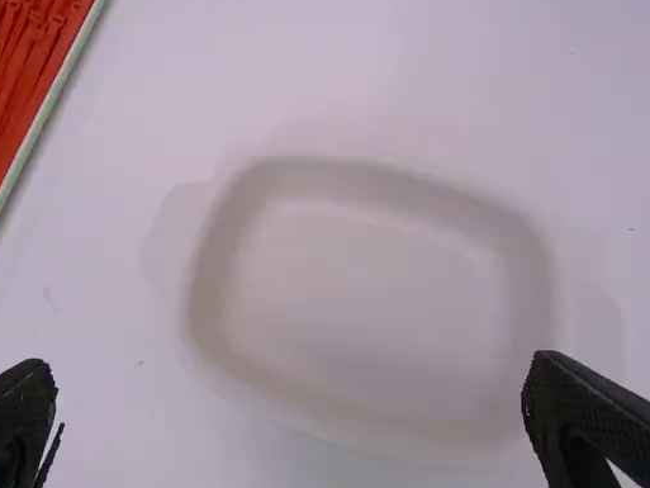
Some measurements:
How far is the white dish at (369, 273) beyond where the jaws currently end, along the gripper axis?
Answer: around 172 mm
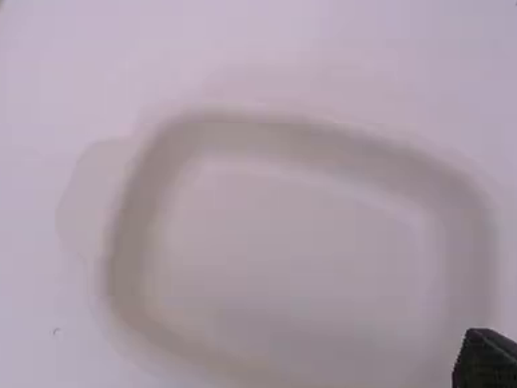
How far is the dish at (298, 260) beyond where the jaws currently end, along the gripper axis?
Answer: around 164 mm
